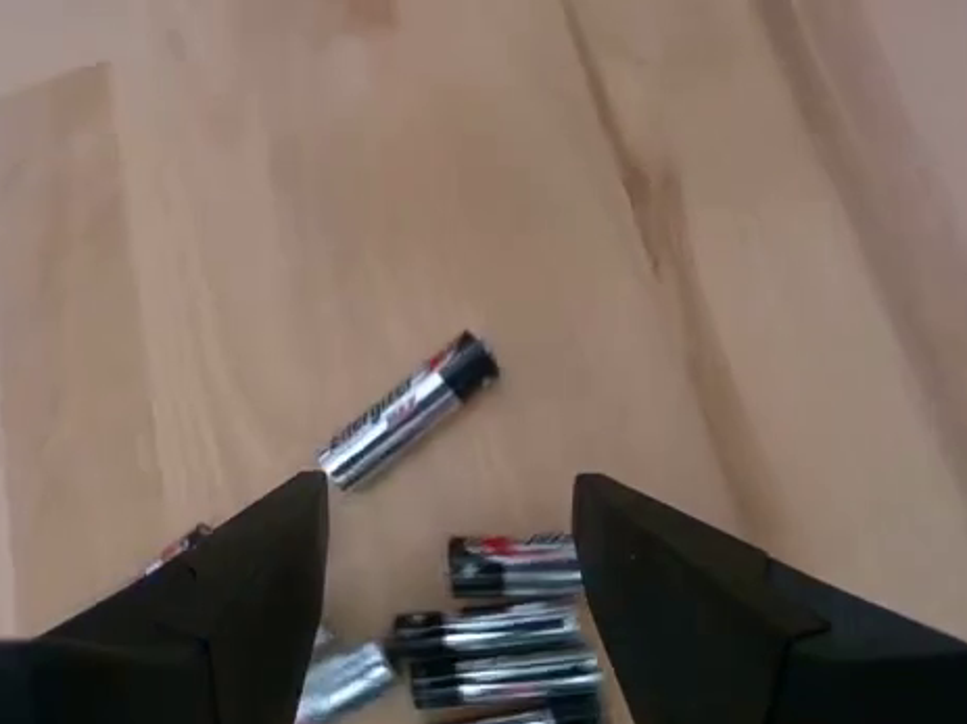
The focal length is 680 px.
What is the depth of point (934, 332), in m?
0.16
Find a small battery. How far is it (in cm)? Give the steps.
Position in the image: (347, 679)
Edges: (322, 658), (348, 710)
Apparent size = sqrt((348 - 322)^2 + (710 - 658)^2) = 58 px
True size ≈ 1.3 cm
Depth = focal length * true size / apparent size = 680 * 1.3 / 58 = 15.2 cm
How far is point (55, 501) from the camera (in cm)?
18.8
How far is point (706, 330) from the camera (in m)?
0.17
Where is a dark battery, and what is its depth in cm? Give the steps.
Position in the image: (529, 626)
Edges: (390, 639), (579, 622)
Apparent size = sqrt((579 - 390)^2 + (639 - 622)^2) = 190 px
True size ≈ 4.4 cm
Depth = focal length * true size / apparent size = 680 * 4.4 / 190 = 15.7 cm
